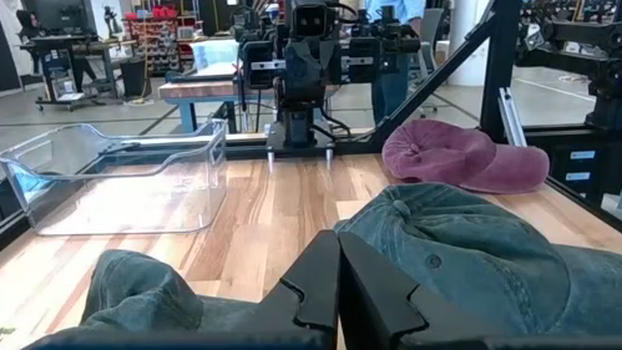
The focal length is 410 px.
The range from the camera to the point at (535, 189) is 61 cm.
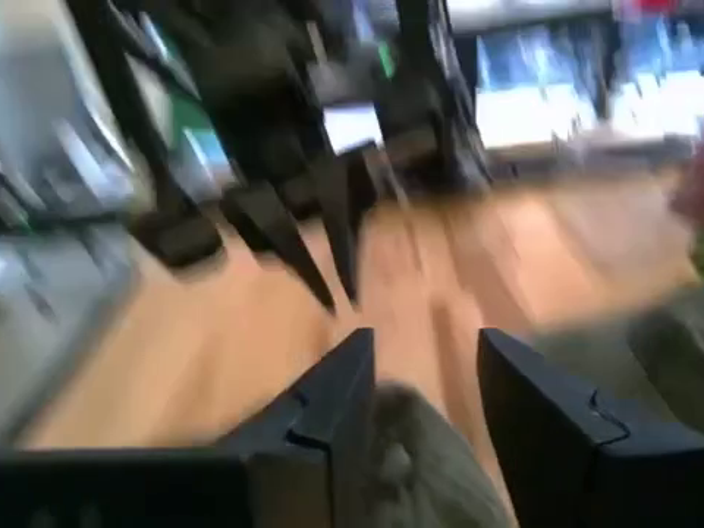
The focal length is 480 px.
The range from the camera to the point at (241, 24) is 22 cm.
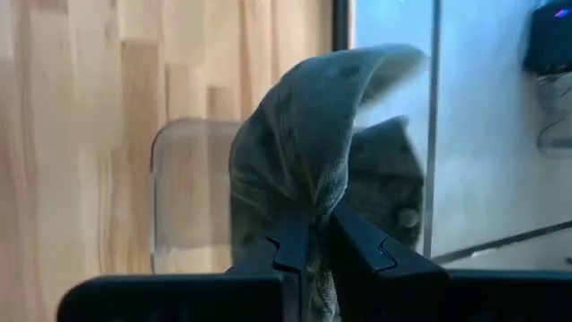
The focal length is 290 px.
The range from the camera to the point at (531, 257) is 252 cm.
